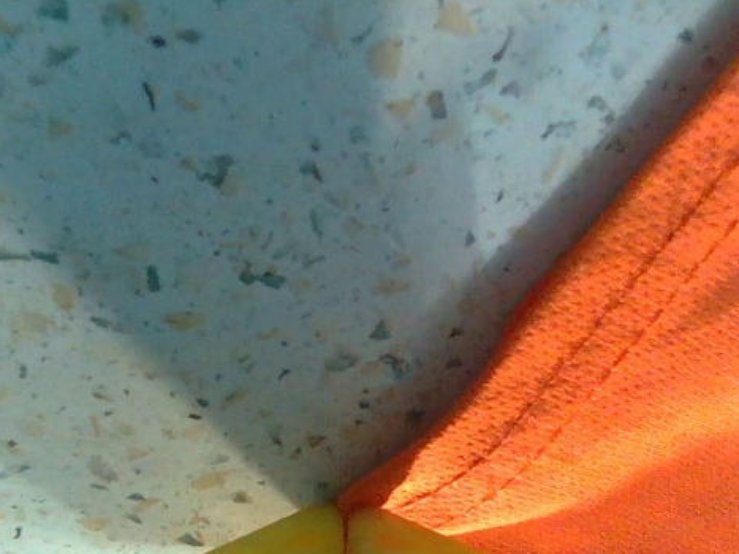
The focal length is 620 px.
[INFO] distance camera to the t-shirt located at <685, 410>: 8.9 centimetres.
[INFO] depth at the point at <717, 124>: 6.9 centimetres.
